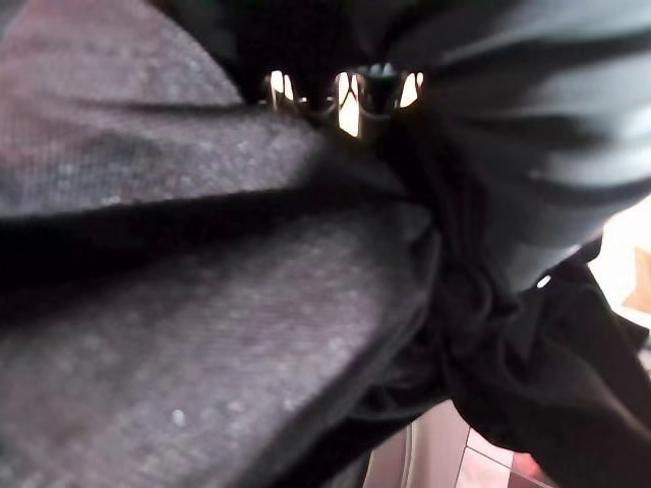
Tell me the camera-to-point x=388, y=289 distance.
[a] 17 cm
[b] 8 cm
b
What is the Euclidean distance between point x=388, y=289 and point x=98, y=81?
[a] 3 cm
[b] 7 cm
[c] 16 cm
b
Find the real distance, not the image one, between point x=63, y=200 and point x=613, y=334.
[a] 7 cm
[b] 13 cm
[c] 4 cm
b
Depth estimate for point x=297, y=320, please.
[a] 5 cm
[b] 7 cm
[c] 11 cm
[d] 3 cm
b
